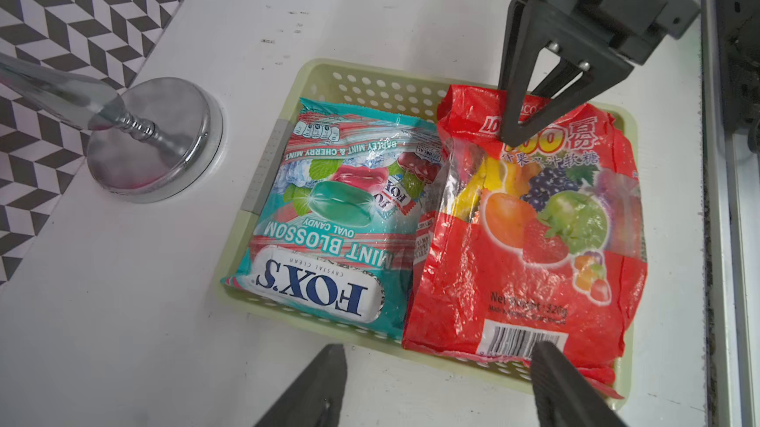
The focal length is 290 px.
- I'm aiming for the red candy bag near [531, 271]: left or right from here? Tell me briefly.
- Right, that's it.
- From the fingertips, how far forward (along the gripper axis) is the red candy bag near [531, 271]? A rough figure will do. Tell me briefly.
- 0.07m forward.
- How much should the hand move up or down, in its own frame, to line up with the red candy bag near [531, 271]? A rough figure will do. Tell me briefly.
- It's 0.03m down.
